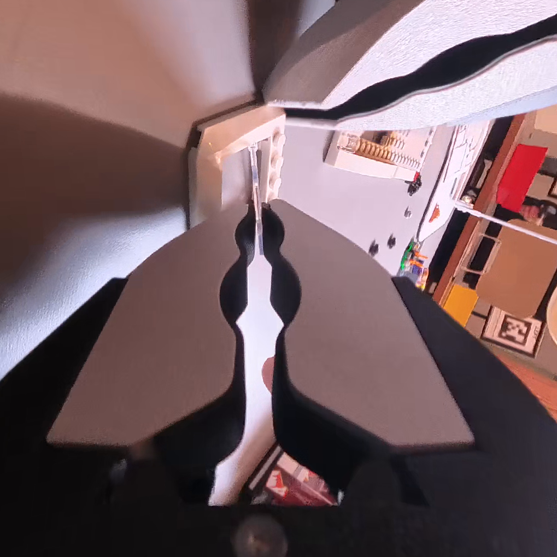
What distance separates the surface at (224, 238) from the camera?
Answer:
About 0.108 m from the camera.
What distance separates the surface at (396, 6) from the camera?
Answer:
About 0.098 m from the camera.
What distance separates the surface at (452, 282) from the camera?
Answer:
About 1.714 m from the camera.
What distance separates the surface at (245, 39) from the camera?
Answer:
About 0.117 m from the camera.
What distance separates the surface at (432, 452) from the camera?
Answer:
About 0.067 m from the camera.
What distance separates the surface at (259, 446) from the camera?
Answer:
About 0.308 m from the camera.
